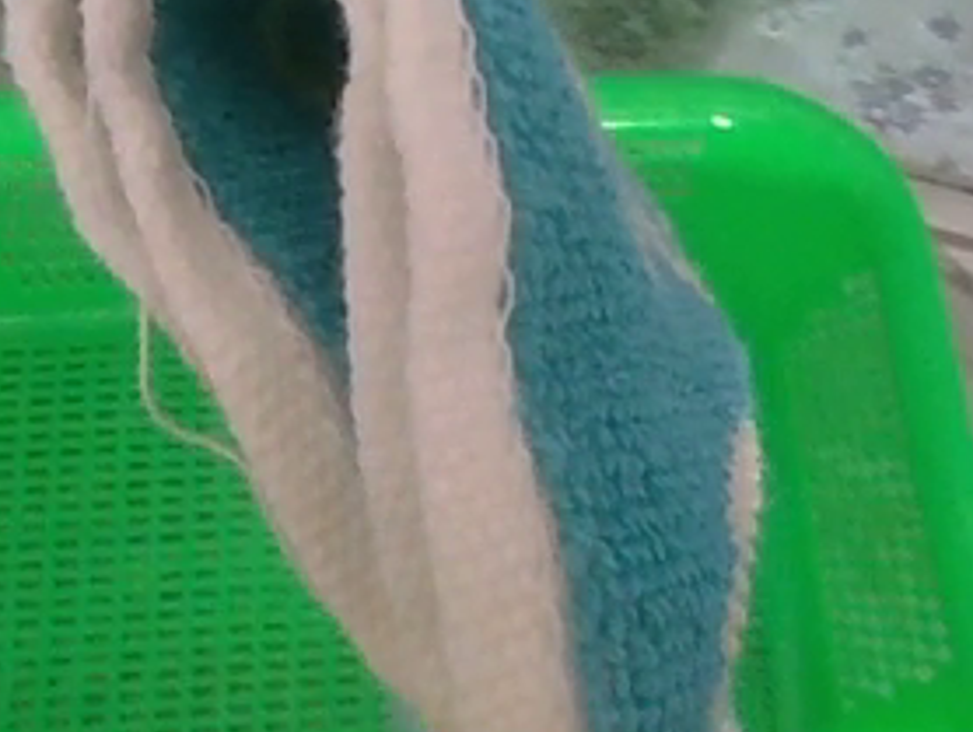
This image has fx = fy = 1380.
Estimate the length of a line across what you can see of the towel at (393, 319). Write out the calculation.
True size ≈ 2.5 cm
Edge pixels: (227, 422), (627, 176)
Size in the image = sqrt((627 - 227)^2 + (422 - 176)^2) = 470 px
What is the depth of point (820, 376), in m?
0.472
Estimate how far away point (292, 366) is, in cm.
7.4
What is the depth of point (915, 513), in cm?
41.8
